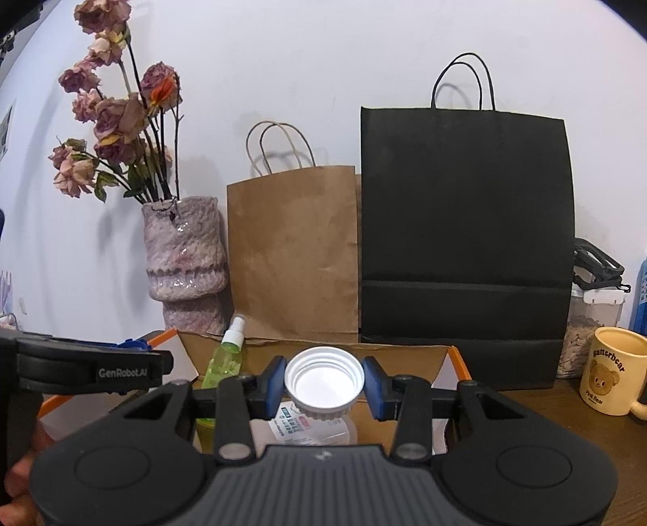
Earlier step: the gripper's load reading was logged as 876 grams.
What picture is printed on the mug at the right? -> It has a brown cartoon bear on it.
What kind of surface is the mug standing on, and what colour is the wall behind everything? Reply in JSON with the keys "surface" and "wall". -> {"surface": "brown wooden tabletop", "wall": "white"}
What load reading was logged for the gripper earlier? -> The logged load reading was 876 grams.
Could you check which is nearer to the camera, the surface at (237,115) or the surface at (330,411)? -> The surface at (330,411).
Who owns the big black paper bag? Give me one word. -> Unknown
